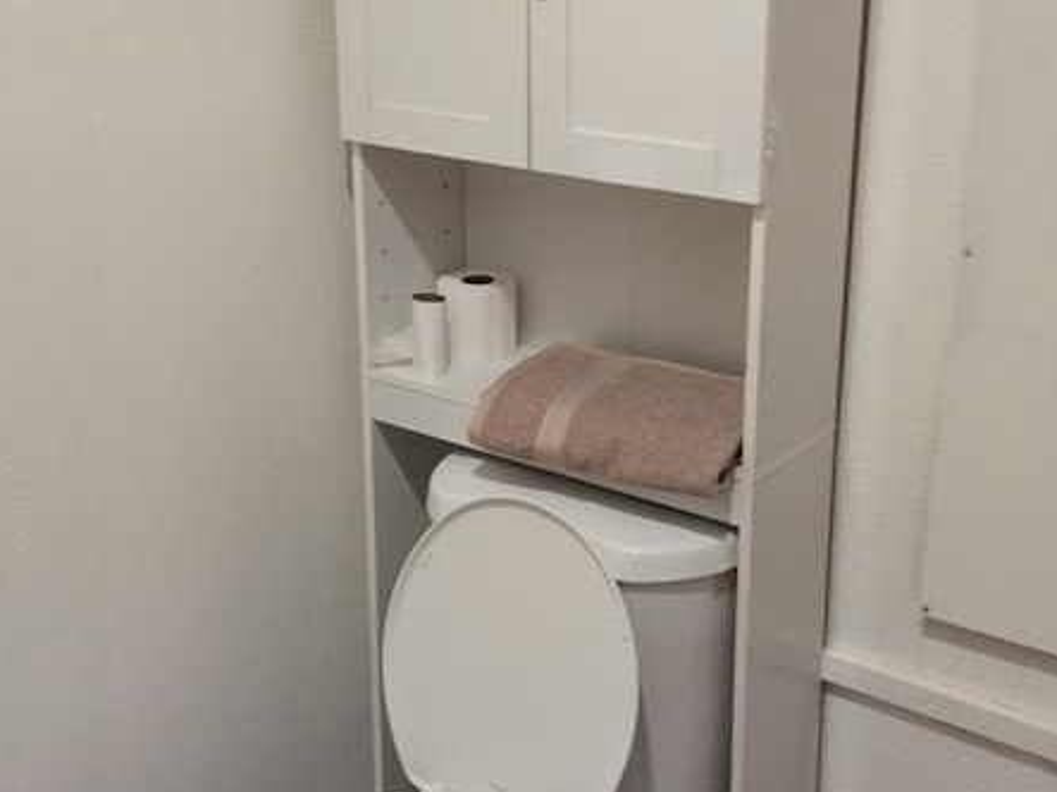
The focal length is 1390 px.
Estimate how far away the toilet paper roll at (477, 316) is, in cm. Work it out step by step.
Edge pixels: (480, 271), (480, 372)
Actual size ~ 12.9 cm
Size in pixels = 372 - 271 = 101 px
Depth = focal length * actual size / size in pixels = 1390 * 12.9 / 101 = 177.5 cm
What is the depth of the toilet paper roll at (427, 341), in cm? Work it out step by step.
Edge pixels: (427, 291), (431, 380)
Actual size ~ 11.3 cm
Size in pixels = sqrt((431 - 427)**2 + (380 - 291)**2) = 89 px
Depth = focal length * actual size / size in pixels = 1390 * 11.3 / 89 = 176.5 cm
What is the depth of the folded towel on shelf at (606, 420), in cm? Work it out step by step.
Edge pixels: (480, 398), (742, 446)
Actual size ~ 30.2 cm
Size in pixels = sqrt((742 - 480)**2 + (446 - 398)**2) = 266 px
Depth = focal length * actual size / size in pixels = 1390 * 30.2 / 266 = 157.8 cm
